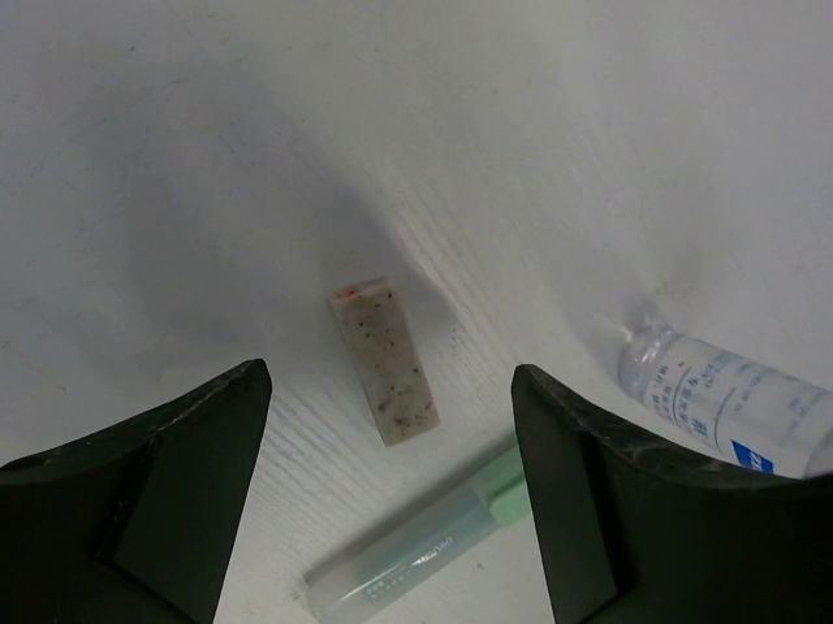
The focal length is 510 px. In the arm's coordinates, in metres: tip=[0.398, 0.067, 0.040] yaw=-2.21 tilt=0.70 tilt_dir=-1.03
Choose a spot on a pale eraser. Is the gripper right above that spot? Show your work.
Pale eraser: at (368, 311)
Where the gripper would land: (377, 361)
Offset right in the picture: about -0.003 m
Offset up in the picture: about 0.017 m
Picture right, in the arm's axes = (cos(yaw), sin(yaw)) = (cos(-2.21), sin(-2.21)) = (-0.597, -0.803)
Picture up, in the arm's axes = (-sin(yaw), cos(yaw)) = (0.803, -0.597)
Move = offset right * picture right + offset up * picture up = -0.003 * (-0.597, -0.803) + 0.017 * (0.803, -0.597) = (0.015, -0.008) m
Goal = tip + move = (0.398, 0.067) + (0.015, -0.008) = (0.413, 0.059) m
Distance to move = sqrt(0.015^2 + (-0.008)^2) = 0.017 m
Lined up (within 0.02 m)? 0.017 < 0.02, so yes
